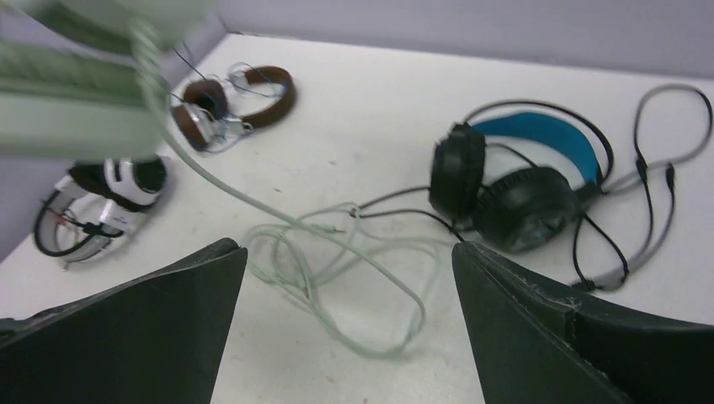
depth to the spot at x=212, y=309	11.7cm.
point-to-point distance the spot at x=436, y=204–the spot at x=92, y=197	60.0cm.
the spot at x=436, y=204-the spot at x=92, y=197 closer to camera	The spot at x=436, y=204.
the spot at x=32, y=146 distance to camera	15.0cm.
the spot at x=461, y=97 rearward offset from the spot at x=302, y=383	18.9cm.
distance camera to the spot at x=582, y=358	6.6cm.
